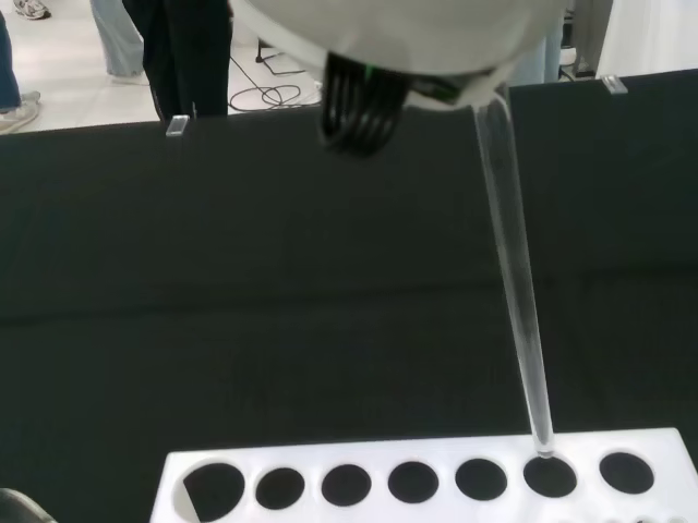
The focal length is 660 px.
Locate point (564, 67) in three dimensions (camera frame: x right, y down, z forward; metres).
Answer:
(0.793, -0.733, 2.508)

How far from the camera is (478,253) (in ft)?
1.771

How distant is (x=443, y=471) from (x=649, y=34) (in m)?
1.437

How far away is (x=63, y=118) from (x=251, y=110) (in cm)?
75.2

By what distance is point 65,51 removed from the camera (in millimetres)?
3167

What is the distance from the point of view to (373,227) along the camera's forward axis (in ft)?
1.905

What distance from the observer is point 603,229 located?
55.0cm

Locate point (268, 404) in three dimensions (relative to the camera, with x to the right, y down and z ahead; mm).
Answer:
(-54, 93, 436)

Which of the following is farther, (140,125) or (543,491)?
(140,125)

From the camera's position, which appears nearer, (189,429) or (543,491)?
(543,491)

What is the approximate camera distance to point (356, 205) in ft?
2.002

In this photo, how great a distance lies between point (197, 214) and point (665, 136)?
0.458 m

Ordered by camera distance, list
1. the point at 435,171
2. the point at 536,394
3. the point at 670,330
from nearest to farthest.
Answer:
the point at 536,394, the point at 670,330, the point at 435,171

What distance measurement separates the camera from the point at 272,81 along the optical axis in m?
2.747

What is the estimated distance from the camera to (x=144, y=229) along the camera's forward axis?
608mm

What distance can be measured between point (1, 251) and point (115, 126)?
0.237 metres

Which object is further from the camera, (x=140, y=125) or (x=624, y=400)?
(x=140, y=125)

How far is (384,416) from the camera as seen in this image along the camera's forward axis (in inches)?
16.55

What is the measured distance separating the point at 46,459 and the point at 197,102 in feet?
4.922

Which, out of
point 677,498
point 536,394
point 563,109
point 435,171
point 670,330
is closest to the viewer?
point 536,394

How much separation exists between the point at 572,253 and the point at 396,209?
0.512ft

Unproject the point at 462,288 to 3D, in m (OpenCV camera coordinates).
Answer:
(0.085, 0.020, 0.509)

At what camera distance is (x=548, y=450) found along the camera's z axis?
28.6 cm
